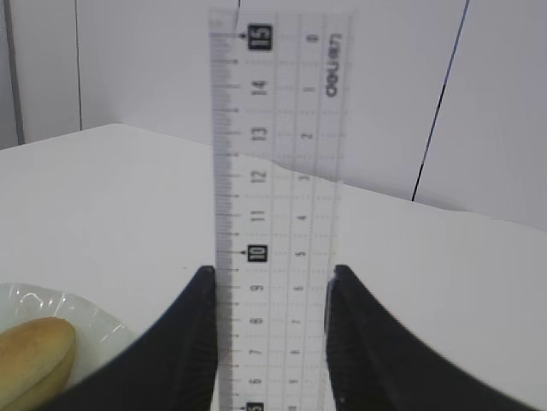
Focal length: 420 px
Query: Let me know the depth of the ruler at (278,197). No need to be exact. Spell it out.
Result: one hundred two millimetres
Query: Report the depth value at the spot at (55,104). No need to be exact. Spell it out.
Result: one thousand fifty-three millimetres
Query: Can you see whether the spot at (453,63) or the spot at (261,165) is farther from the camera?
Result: the spot at (453,63)
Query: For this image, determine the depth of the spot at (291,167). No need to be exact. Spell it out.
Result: one hundred millimetres
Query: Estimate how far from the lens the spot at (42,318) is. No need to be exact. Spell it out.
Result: three hundred eleven millimetres
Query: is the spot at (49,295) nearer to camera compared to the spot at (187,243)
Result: yes
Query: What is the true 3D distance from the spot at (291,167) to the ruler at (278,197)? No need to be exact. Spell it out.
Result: eight millimetres
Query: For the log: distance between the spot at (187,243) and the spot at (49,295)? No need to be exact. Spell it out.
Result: two hundred thirteen millimetres
